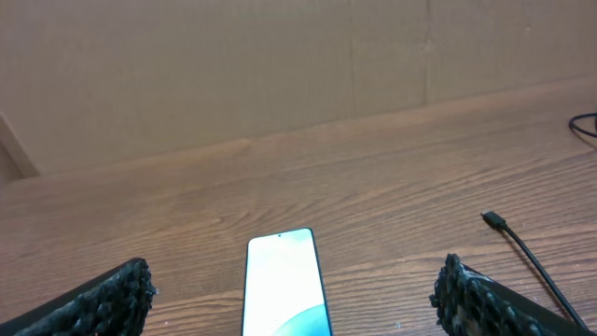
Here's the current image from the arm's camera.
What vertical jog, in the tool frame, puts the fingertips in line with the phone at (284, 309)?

Target offset 153 mm down.

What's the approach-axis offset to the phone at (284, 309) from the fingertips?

Something like 111 mm.

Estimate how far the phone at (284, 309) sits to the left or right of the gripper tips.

Probably 12 mm left.

